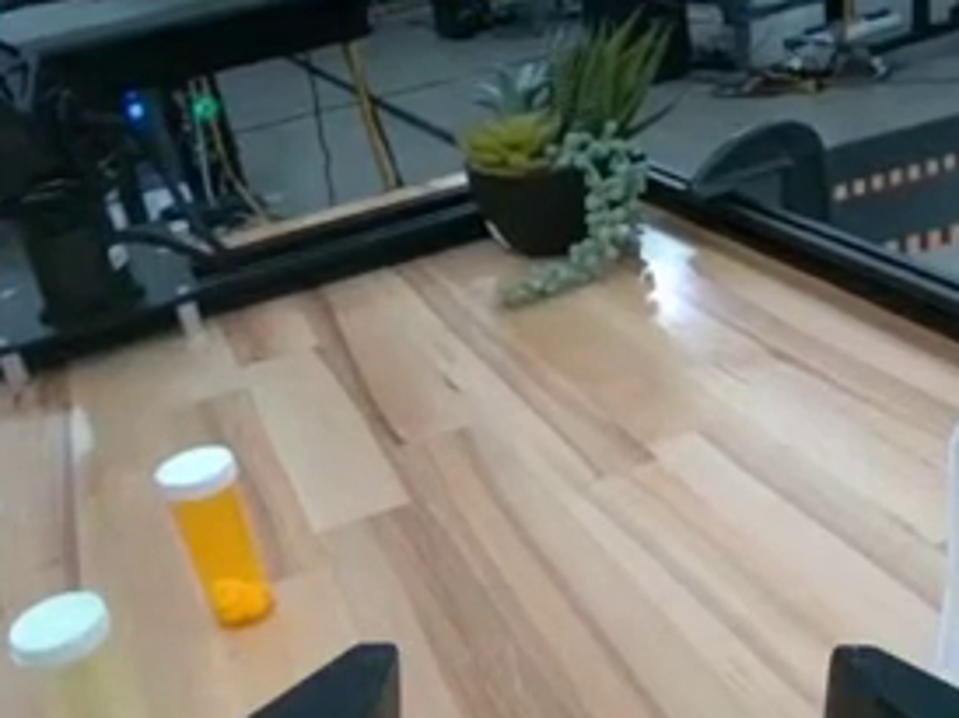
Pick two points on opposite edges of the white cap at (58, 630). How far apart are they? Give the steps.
Actual span ≈ 2.7 cm
Edge pixels: (8, 643), (109, 618)
Span in pixels = √((109 − 8)² + (643 − 618)²) = 104 px
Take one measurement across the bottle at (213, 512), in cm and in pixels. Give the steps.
Actual span ≈ 6.5 cm
Edge pixels: (188, 453), (259, 617)
Span in pixels = √((259 − 188)² + (617 − 453)²) = 179 px
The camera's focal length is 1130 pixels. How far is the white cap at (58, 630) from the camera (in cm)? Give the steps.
Distance = focal length × actual span / span in pixels = 1130 × 2.7 / 104 = 29.3 cm
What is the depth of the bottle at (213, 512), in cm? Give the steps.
Distance = focal length × actual span / span in pixels = 1130 × 6.5 / 179 = 41.0 cm
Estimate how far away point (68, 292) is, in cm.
67.8
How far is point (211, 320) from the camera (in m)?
0.71
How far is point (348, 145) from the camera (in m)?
3.29
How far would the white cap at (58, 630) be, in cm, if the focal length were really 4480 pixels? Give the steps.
Distance = focal length × actual span / span in pixels = 4480 × 2.7 / 104 = 116.3 cm
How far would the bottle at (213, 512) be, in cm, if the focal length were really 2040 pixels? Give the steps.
Distance = focal length × actual span / span in pixels = 2040 × 6.5 / 179 = 74.1 cm
